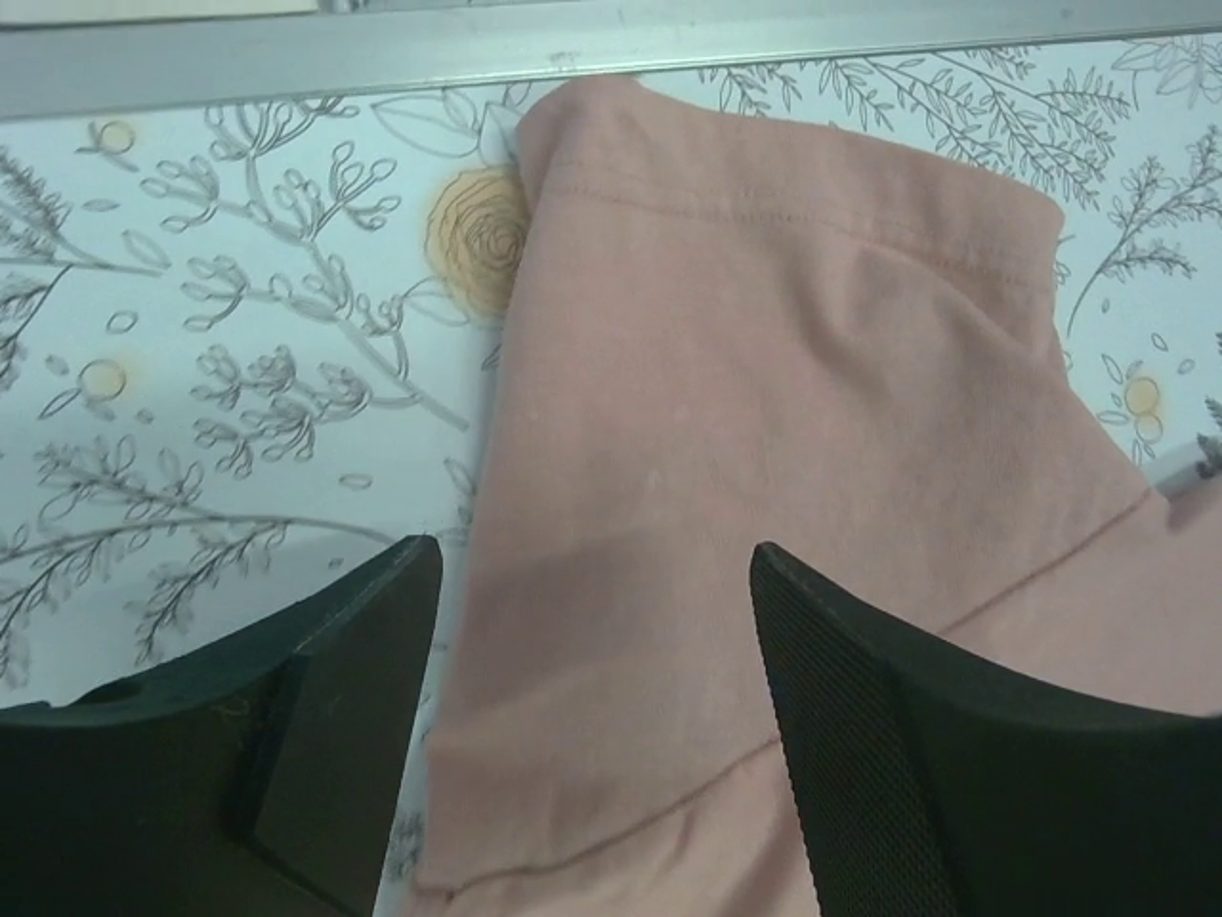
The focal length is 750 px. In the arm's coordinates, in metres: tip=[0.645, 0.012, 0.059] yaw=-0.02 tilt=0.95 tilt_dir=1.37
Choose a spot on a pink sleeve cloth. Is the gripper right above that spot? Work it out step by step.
Pink sleeve cloth: pixel (778, 333)
Going straight down, the gripper lands at: (557, 546)
Error right in the picture ~ 0.059 m
Error up in the picture ~ 0.055 m
Picture right, in the arm's axes = (cos(yaw), sin(yaw)) = (cos(-0.02), sin(-0.02)) = (1.000, -0.020)
Picture up, in the arm's axes = (-sin(yaw), cos(yaw)) = (0.020, 1.000)
Move = error right * picture right + error up * picture up = 0.059 * (1.000, -0.020) + 0.055 * (0.020, 1.000) = (0.060, 0.054) m
Goal = tip + move = (0.645, 0.012) + (0.060, 0.054) = (0.705, 0.066) m
Length of the move = sqrt(0.060**2 + 0.054**2) = 0.081 m
Lined up (within 0.02 m)? 0.081 >= 0.02, so no
